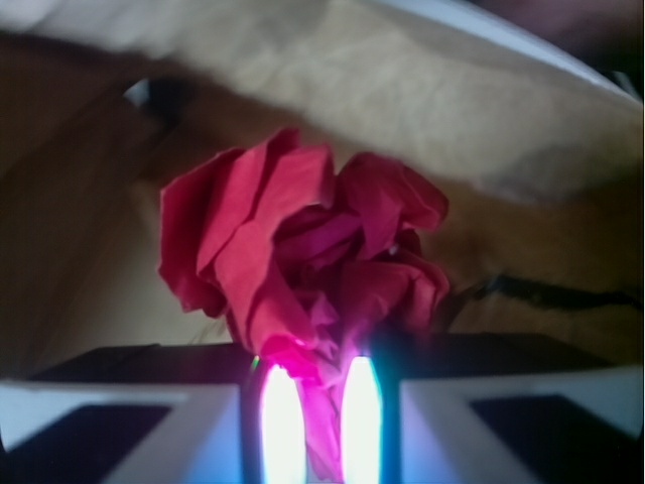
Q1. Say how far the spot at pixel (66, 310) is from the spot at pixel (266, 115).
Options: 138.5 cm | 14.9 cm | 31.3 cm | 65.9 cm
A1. 14.9 cm

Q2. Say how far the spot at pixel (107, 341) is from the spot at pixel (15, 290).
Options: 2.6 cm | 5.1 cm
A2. 5.1 cm

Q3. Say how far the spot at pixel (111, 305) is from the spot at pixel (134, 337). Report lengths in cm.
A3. 2.2 cm

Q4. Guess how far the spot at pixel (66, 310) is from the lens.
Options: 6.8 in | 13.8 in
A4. 6.8 in

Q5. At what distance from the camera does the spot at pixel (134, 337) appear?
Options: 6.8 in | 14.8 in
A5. 6.8 in

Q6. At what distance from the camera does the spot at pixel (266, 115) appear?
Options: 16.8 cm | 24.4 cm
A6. 16.8 cm

